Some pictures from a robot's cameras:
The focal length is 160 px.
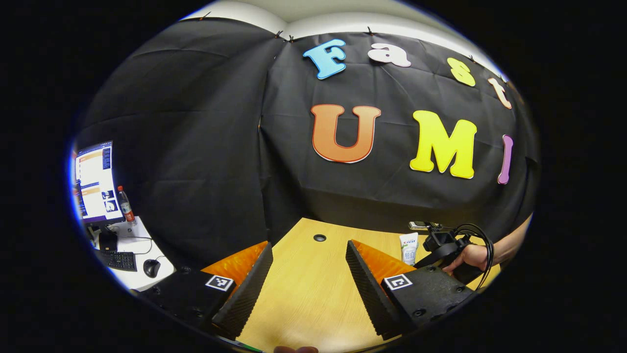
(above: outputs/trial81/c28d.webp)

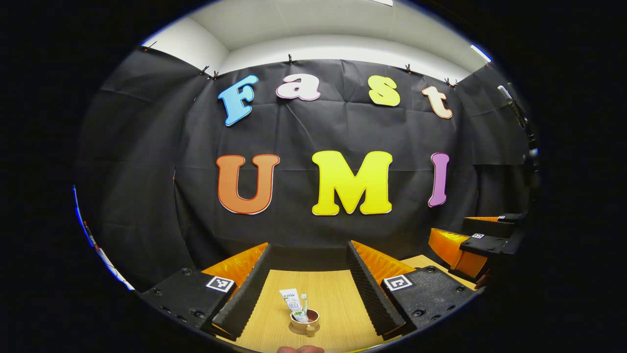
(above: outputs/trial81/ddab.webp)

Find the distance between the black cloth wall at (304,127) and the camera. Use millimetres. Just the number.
654
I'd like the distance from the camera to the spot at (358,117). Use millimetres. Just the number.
659
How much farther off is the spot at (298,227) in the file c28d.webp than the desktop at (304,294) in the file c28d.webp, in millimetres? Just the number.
340
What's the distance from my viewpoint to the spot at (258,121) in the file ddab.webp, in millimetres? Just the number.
672
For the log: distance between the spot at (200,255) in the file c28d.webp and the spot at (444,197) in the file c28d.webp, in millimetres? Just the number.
1159
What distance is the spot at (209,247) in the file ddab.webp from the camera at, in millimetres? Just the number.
587
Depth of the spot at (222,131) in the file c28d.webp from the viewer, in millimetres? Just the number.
539
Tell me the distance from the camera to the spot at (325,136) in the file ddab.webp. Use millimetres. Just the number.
649
